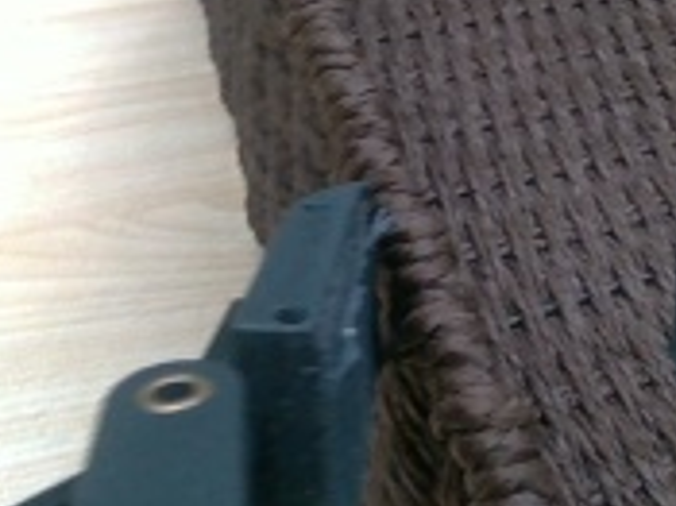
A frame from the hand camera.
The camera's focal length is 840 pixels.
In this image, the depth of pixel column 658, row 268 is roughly 9.2 in.
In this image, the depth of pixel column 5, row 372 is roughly 9.0 in.
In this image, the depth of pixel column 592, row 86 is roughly 10.8 in.
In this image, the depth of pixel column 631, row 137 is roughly 10.2 in.
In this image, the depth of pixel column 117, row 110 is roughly 11.4 in.
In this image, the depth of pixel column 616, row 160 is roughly 10.0 in.
